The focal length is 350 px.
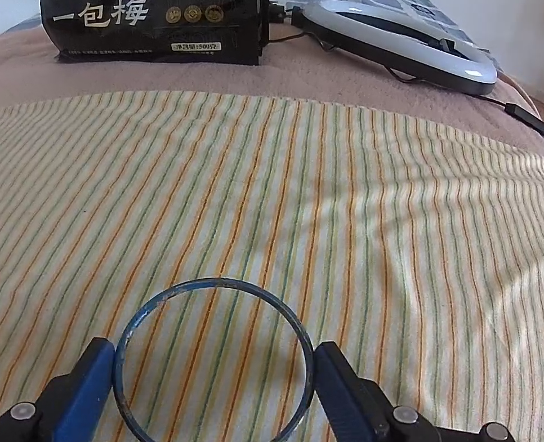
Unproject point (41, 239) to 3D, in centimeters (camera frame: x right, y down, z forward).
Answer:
(-11.8, 0.7, 15.1)

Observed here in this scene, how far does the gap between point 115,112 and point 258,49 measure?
145mm

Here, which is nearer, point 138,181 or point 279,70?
point 138,181

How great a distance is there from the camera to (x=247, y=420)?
109 millimetres

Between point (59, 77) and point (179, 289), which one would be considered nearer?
point (179, 289)

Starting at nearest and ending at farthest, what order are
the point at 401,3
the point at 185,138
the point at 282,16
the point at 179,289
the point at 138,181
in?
1. the point at 179,289
2. the point at 138,181
3. the point at 185,138
4. the point at 282,16
5. the point at 401,3

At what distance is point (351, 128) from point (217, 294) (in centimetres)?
15.2

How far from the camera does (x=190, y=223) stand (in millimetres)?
164

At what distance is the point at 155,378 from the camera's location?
0.377 feet

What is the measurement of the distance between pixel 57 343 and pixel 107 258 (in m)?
0.05

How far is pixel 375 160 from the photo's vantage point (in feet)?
0.68

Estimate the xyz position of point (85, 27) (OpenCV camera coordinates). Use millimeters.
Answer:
(-176, -203, 274)

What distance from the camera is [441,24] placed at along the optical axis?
62.0 centimetres

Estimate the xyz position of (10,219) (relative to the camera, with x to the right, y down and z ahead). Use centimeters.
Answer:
(-14.8, -0.4, 15.7)

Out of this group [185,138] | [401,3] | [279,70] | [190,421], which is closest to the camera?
[190,421]

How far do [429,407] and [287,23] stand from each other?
1.381 ft

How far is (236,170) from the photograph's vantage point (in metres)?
0.19

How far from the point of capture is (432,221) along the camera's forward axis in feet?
0.59

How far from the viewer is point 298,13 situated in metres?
0.37

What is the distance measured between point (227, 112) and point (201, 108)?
18 millimetres

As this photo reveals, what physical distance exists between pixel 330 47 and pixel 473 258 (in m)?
0.26

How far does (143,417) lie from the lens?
0.345 feet

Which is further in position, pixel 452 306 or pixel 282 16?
pixel 282 16
